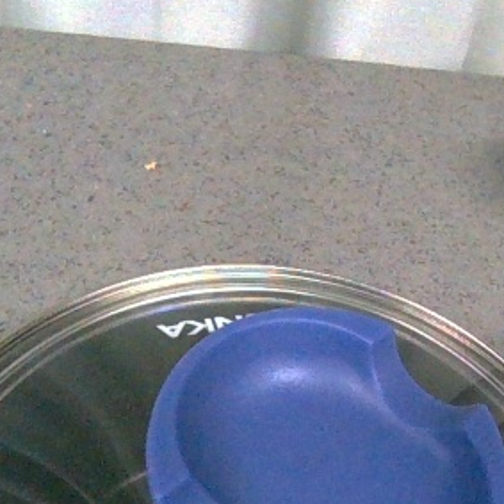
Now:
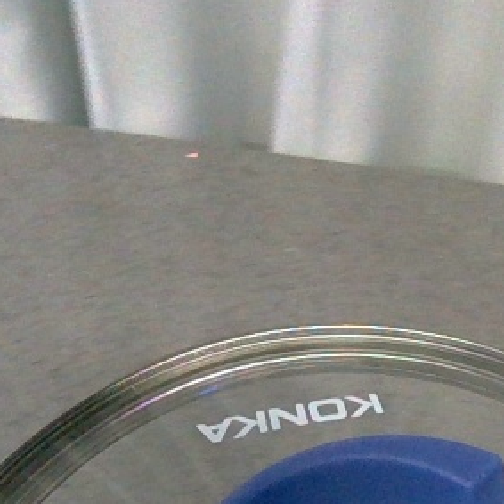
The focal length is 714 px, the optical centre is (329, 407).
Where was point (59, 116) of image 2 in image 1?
out of view
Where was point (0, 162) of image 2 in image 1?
out of view
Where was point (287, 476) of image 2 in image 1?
moved
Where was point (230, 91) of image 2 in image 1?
out of view
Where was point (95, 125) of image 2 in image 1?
out of view
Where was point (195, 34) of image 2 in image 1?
out of view
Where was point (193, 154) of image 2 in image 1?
out of view
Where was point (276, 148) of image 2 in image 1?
out of view
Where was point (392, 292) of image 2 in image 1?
out of view
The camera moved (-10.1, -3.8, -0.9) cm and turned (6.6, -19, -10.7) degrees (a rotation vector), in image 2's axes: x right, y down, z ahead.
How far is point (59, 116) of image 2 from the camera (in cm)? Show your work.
Same point in image 1: out of view, so can't triangulate
Estimated depth ≈ 49.6 cm
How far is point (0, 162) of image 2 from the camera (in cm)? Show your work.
Same point in image 1: out of view, so can't triangulate
Estimated depth ≈ 47.7 cm
